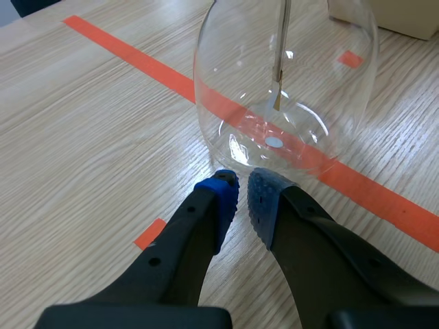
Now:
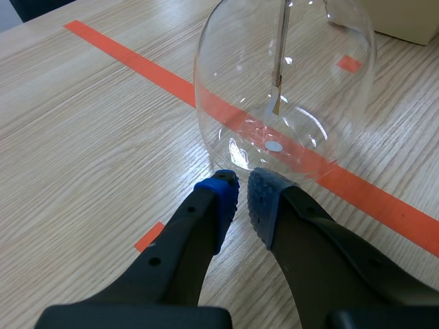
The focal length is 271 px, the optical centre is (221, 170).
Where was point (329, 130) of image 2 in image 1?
[330, 126]
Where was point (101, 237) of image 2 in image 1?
[101, 233]
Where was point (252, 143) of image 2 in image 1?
[253, 139]
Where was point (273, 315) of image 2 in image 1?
[273, 311]
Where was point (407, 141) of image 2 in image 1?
[409, 137]
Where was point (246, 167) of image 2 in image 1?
[246, 163]
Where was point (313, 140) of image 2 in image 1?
[314, 136]
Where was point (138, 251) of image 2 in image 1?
[138, 248]
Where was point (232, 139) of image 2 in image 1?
[232, 135]
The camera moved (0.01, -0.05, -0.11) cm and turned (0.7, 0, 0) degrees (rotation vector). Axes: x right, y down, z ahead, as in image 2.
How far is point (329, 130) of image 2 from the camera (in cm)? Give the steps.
In image 1: (330, 126)
Lens distortion: small
With the camera's turn undone = (330, 126) rotated by (-0.7, 0, 0) degrees = (330, 129)
Shift in x = 330 − 329 = 1 px, too small to triangulate
Depth by eye ≈ 18.9 cm
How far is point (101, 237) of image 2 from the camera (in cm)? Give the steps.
In image 1: (101, 233)
Lens distortion: small
With the camera's turn undone = (101, 233) rotated by (-0.7, 0, 0) degrees = (101, 236)
Shift in y = 236 − 237 = -1 px, too small to triangulate
Depth by eye ≈ 15.9 cm
